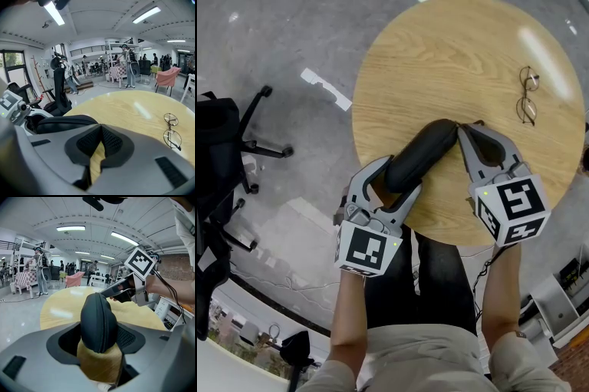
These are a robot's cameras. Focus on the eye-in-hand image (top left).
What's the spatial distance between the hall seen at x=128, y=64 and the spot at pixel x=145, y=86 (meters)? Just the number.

1.08

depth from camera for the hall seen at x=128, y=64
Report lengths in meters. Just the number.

1.52

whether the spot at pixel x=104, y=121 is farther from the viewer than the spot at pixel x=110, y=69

no

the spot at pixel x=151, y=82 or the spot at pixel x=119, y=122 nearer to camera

spot at pixel x=119, y=122

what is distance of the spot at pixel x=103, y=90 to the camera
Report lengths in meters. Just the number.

2.17

